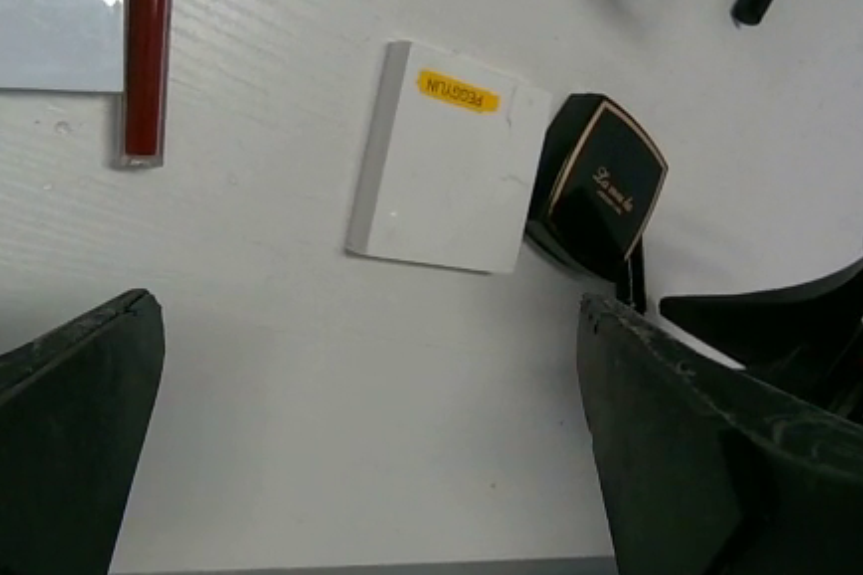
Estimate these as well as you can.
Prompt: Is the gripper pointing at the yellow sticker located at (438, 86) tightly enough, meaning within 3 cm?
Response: nope

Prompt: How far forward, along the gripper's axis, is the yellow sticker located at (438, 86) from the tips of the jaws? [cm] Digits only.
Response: 13.3

